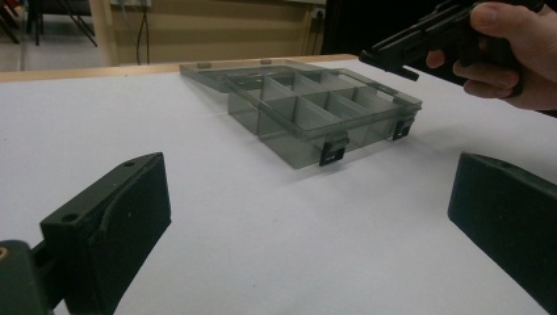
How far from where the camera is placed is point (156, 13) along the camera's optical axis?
139.7cm

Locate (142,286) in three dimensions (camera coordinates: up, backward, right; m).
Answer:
(-0.067, -0.147, -0.071)

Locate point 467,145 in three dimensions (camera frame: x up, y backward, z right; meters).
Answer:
(0.016, -0.357, 0.237)

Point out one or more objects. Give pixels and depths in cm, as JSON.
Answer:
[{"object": "box", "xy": [315, 109], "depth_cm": 28.2}]

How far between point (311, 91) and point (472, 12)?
0.556 feet

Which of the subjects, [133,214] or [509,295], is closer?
[133,214]

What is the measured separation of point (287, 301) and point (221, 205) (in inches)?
3.24

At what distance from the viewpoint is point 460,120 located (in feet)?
1.398

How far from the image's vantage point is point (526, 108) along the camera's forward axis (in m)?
0.290

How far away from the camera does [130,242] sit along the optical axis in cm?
7.0

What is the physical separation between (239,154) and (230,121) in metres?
0.065

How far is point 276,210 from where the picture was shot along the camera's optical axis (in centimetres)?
21.1

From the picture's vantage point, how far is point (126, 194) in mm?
68

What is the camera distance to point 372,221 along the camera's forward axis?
217mm

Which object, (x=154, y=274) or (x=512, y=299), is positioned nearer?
(x=154, y=274)

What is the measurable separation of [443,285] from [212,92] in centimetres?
32.2

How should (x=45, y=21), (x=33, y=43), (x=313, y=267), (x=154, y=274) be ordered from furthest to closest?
(x=45, y=21), (x=33, y=43), (x=313, y=267), (x=154, y=274)

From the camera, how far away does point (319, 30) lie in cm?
195.5
